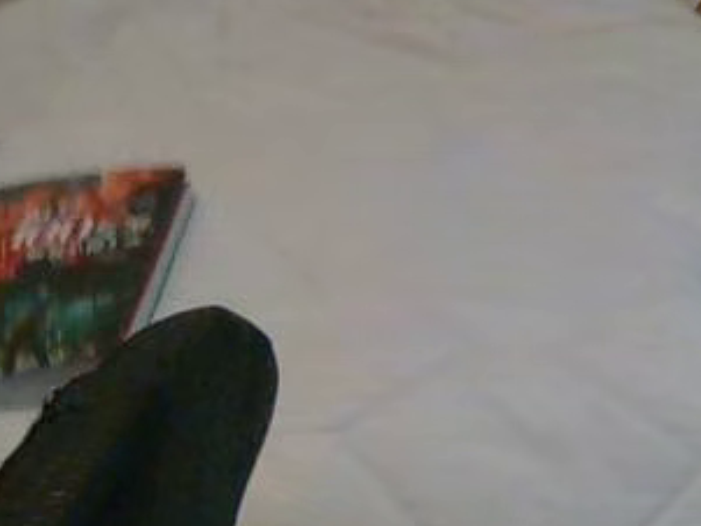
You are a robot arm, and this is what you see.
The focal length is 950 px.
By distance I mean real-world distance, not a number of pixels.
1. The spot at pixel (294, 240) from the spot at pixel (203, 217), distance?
68 mm
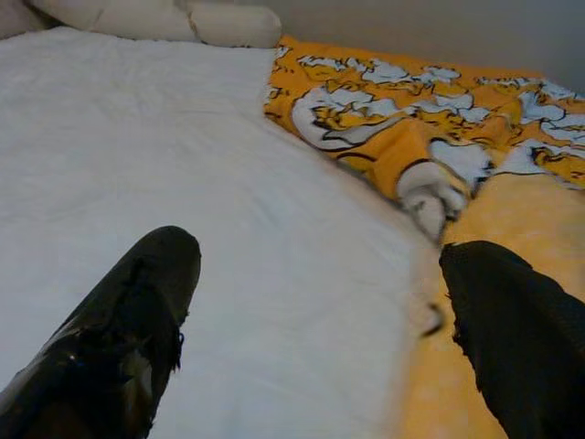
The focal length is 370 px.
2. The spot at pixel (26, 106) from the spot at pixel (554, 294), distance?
768 mm
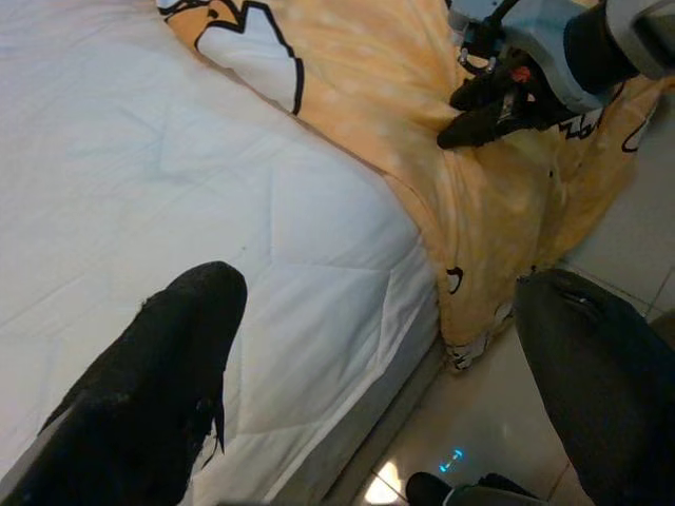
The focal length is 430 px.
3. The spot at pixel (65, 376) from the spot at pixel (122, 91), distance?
247 mm
